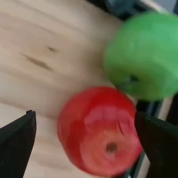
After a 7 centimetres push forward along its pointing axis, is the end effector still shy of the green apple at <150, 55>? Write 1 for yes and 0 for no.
0
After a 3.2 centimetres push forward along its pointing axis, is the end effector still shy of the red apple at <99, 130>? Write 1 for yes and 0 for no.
0
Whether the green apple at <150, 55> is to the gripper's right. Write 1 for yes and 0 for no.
1
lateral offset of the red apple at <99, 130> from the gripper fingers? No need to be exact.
Right: 1 centimetre.
